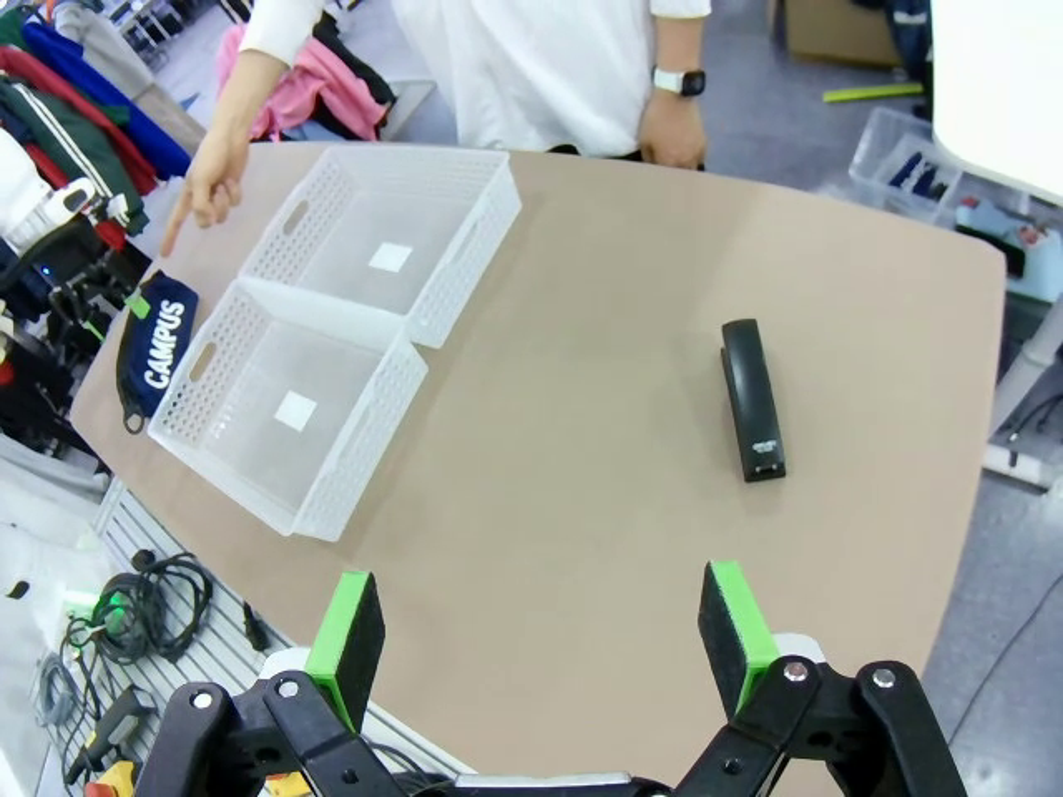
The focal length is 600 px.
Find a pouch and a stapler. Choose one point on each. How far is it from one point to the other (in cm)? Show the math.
Pouch: at (160, 349), depth: about 72.0 cm
Stapler: at (751, 400), depth: about 42.1 cm
Gap in the image plane: about 67.8 cm
Depth gap = 72.0 - 42.1 = 29.9 cm
Distance = sqrt(gap in the image plane^2 + depth gap^2) = sqrt(67.8^2 + 29.9^2) = 74.1 cm
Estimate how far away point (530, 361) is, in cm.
55.3
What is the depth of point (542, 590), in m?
0.46
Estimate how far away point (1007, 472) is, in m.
1.11
